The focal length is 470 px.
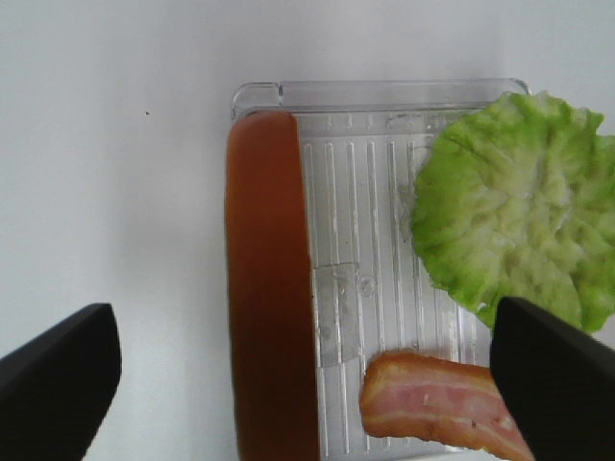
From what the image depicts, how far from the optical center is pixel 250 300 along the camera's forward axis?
0.323 ft

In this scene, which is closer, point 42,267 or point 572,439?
point 572,439

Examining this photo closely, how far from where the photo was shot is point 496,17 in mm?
261

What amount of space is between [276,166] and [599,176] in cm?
13.5

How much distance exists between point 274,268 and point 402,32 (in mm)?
193

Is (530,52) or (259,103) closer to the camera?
(259,103)

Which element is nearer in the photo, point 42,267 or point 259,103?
point 259,103

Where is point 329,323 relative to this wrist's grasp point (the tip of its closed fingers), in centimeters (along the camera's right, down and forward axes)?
(1.2, 2.7, 12.4)

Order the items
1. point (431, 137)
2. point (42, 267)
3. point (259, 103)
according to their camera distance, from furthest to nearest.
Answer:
1. point (431, 137)
2. point (42, 267)
3. point (259, 103)

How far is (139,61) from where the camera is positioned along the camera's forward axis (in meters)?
0.23

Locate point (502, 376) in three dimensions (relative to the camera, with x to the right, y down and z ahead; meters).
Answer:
(0.048, 0.041, 0.117)

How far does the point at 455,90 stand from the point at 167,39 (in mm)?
147

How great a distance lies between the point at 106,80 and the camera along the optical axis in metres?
0.22

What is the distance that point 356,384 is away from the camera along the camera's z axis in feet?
0.81

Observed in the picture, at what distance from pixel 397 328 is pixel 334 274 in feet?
0.15

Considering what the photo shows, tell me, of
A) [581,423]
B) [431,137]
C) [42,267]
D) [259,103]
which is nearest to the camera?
[581,423]

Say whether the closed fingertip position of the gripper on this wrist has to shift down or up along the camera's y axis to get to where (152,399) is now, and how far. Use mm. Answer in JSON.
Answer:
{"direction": "down", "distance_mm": 59}

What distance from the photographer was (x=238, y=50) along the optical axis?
0.771 feet

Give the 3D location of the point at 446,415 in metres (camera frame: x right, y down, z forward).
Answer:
(0.073, 0.106, 0.247)

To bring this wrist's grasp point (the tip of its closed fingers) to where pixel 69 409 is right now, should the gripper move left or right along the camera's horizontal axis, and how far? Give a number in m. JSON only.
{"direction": "left", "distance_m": 0.048}

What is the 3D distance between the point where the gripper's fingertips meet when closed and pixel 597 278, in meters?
0.12

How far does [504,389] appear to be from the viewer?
0.380 feet

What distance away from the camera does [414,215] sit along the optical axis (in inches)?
9.85

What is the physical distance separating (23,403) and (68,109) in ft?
0.56

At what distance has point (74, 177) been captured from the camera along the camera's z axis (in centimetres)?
22.1

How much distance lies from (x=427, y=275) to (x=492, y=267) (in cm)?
3.4

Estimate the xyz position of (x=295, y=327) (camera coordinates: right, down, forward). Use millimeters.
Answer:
(-2, 25, 100)
